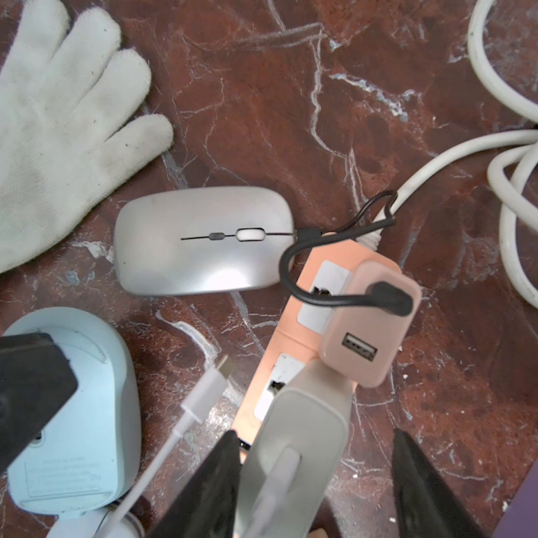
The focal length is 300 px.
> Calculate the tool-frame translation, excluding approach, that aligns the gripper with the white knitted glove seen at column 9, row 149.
left: 0.198 meters, up: 0.066 meters
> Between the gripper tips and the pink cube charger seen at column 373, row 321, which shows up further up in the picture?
the pink cube charger seen at column 373, row 321
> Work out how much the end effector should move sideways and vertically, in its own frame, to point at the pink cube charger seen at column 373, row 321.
right: 0.020 meters, up: 0.025 meters
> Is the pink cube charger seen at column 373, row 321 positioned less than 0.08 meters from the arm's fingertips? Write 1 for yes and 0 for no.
1
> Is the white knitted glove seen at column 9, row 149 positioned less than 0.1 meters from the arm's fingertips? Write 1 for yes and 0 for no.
0
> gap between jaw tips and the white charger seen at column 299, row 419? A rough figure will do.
1 centimeter
